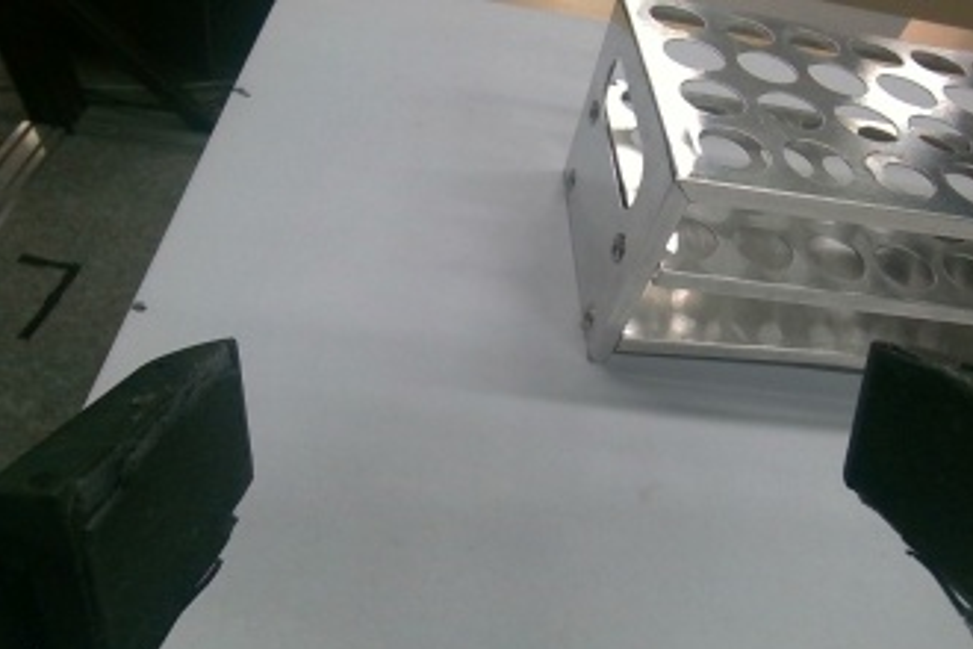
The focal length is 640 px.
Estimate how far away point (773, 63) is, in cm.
19.5
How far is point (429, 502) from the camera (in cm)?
16.9
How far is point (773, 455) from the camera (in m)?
0.20
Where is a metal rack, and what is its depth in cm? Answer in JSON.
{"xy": [838, 187], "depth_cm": 16.0}
